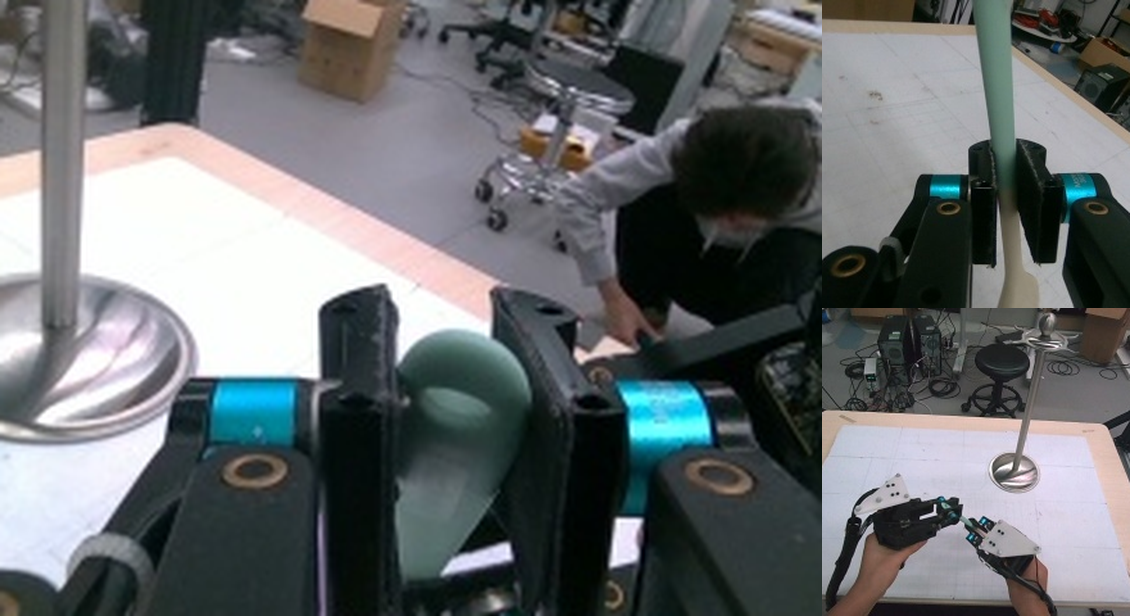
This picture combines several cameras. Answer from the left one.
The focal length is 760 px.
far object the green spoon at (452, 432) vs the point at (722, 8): The point at (722, 8)
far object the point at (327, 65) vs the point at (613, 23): The point at (613, 23)
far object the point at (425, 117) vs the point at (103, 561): The point at (425, 117)
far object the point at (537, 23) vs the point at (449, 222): The point at (537, 23)
